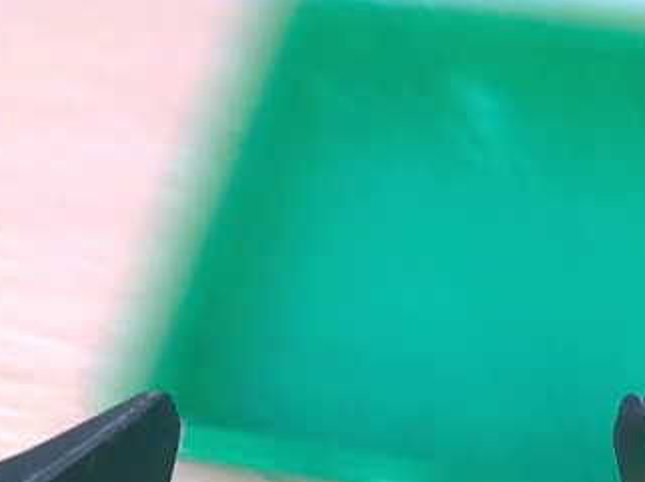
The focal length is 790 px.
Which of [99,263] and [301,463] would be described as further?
[99,263]

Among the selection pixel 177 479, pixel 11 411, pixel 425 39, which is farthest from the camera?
pixel 425 39

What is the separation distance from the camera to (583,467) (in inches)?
12.37

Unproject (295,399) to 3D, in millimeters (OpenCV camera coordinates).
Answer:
(-12, 70, 347)

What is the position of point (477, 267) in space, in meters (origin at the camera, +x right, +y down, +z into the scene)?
(0.075, 0.013, 0.375)

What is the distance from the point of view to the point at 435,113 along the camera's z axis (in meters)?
0.429

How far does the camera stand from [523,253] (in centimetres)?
37.6

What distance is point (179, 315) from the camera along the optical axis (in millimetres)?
342

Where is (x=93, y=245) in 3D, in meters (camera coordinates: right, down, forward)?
(-0.114, 0.003, 0.409)

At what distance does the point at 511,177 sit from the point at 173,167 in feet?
0.584

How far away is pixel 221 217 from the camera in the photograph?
36.8 centimetres

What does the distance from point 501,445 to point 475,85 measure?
0.671ft

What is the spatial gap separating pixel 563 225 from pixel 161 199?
20.6 cm

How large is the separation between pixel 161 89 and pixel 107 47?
51 millimetres

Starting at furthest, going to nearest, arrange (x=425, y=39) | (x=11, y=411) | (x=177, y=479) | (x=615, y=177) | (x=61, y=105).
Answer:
1. (x=61, y=105)
2. (x=425, y=39)
3. (x=615, y=177)
4. (x=11, y=411)
5. (x=177, y=479)

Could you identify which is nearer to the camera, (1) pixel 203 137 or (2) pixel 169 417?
(2) pixel 169 417

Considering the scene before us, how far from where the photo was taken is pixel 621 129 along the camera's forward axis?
0.411 meters

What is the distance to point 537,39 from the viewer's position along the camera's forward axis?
411 millimetres

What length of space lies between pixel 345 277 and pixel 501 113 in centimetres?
13.0

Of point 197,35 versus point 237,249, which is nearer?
point 237,249

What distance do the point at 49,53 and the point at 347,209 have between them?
0.704 feet

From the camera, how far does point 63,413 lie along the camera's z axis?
359mm

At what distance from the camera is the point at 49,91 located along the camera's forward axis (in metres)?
0.473
